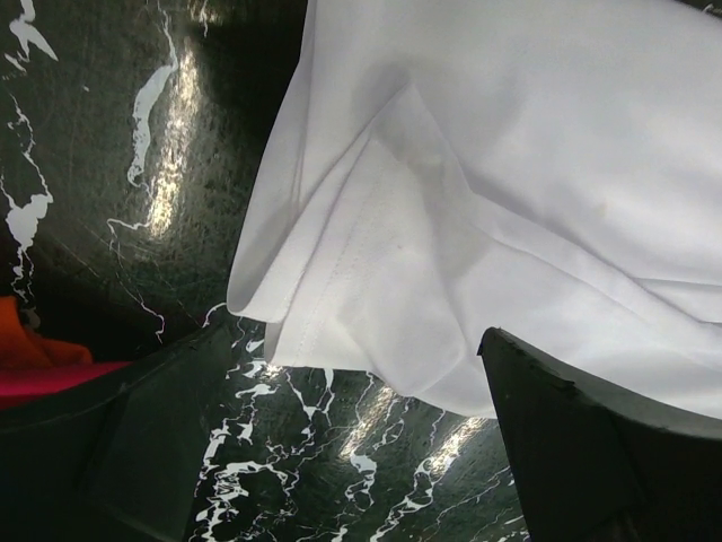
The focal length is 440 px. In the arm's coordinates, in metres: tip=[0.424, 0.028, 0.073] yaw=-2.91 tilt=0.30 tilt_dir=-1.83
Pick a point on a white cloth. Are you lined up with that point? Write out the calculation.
White cloth: pixel (480, 164)
Going straight down, the gripper lands at: (340, 246)
Error right in the picture ≈ 0.059 m
Error up in the picture ≈ 0.035 m
Picture right, in the arm's axes = (cos(yaw), sin(yaw)) = (cos(-2.91), sin(-2.91)) = (-0.973, -0.230)
Picture up, in the arm's axes = (-sin(yaw), cos(yaw)) = (0.230, -0.973)
Move = error right × picture right + error up × picture up = 0.059 × (-0.973, -0.230) + 0.035 × (0.230, -0.973) = (-0.049, -0.048) m
Goal = tip + move = (0.424, 0.028) + (-0.049, -0.048) = (0.375, -0.020) m
Distance to move = √((-0.049)² + (-0.048)²) = 0.069 m
Lined up (within 0.02 m)? 0.069 ≥ 0.02, so no
